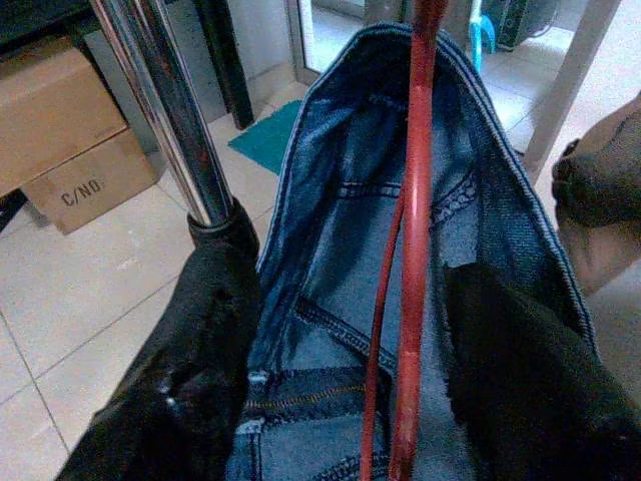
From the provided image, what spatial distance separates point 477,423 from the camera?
7.9 centimetres

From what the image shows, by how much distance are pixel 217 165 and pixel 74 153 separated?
1.041 m

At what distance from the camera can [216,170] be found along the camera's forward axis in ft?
0.612

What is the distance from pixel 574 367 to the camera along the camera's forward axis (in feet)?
0.204

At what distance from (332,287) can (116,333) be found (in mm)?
877

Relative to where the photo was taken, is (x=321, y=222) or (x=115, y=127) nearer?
(x=321, y=222)

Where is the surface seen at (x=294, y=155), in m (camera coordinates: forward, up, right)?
(0.195, 0.038, -0.011)

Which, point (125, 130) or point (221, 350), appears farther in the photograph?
point (125, 130)

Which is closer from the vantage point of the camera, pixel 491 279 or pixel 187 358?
pixel 187 358

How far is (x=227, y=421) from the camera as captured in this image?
0.066 metres

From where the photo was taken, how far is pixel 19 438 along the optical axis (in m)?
0.850

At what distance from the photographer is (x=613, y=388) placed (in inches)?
2.35

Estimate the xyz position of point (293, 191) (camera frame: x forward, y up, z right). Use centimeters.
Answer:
(20.6, 2.1, -1.2)

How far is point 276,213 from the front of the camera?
206 mm

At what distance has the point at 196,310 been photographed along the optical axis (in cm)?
6.8

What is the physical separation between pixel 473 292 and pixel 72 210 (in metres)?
1.250

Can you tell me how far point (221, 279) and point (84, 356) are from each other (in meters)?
1.036

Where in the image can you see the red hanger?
(413, 251)
